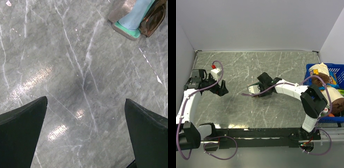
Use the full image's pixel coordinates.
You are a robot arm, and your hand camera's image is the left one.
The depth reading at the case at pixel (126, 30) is 30 centimeters.
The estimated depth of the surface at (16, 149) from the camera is 9 centimeters.
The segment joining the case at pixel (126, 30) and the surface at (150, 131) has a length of 27 centimeters.
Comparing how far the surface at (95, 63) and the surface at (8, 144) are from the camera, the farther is the surface at (95, 63).
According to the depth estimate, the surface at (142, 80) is 32 centimeters from the camera.
